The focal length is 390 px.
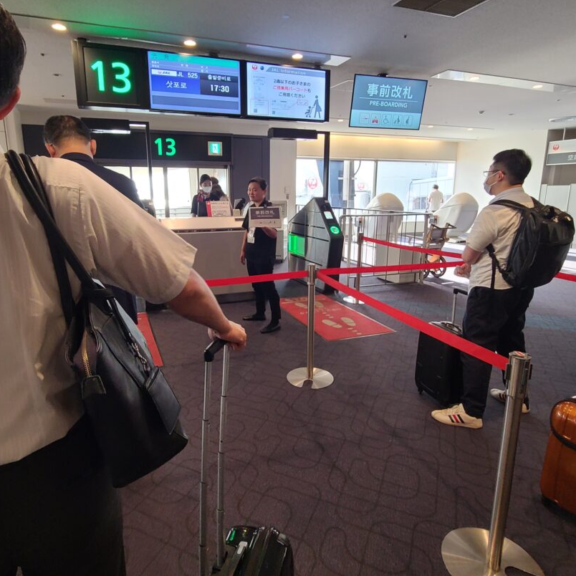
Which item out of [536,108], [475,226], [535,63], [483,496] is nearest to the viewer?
[483,496]

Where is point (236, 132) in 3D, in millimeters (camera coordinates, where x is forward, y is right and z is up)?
(9649, -1342, 3965)

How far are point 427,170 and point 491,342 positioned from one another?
14.1 metres

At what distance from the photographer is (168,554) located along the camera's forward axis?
69.7 inches

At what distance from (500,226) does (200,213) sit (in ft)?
18.7

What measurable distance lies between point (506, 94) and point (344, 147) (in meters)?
6.23

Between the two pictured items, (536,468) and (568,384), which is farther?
(568,384)

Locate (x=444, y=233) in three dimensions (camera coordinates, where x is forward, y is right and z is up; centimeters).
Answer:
(714, 281, 99)

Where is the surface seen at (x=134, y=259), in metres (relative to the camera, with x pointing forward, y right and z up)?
(0.75, -0.30, 0.06)

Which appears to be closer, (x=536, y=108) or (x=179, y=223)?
(x=179, y=223)

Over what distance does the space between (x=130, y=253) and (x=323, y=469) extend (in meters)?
2.00

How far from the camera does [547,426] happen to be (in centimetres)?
280

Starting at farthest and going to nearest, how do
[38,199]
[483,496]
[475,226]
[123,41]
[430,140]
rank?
1. [430,140]
2. [123,41]
3. [475,226]
4. [483,496]
5. [38,199]

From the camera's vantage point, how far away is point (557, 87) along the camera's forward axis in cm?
659

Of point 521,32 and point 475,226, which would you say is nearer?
point 475,226

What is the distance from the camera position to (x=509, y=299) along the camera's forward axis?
2626 mm

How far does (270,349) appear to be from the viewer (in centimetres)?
393

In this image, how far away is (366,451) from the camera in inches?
97.6

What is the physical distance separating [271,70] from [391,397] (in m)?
3.77

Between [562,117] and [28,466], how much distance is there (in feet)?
40.8

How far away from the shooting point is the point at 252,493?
2.11 m

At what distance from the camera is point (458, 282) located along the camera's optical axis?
6842 mm

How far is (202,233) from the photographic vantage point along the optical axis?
5278 mm
